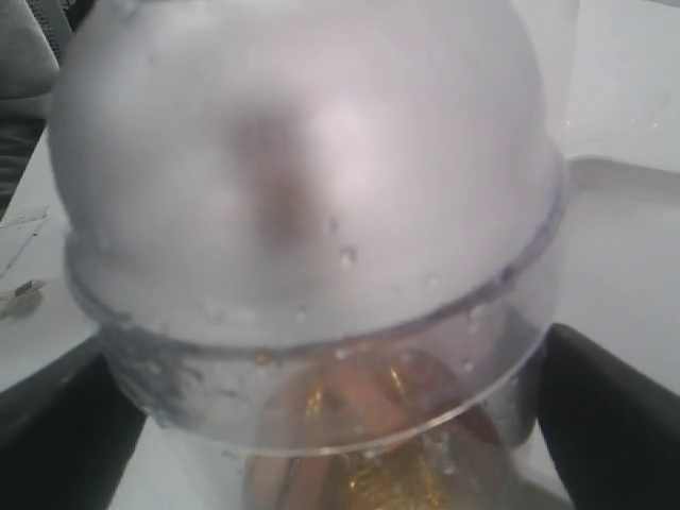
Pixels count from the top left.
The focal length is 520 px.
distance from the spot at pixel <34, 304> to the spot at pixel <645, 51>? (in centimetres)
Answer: 54.0 cm.
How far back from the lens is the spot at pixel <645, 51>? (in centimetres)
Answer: 49.7 cm.
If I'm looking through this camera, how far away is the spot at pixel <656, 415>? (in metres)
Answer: 0.080 m.
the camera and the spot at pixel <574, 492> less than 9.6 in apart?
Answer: Yes.
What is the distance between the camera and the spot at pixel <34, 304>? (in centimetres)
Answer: 27.1 cm.
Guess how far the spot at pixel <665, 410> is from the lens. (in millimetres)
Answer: 82 mm.
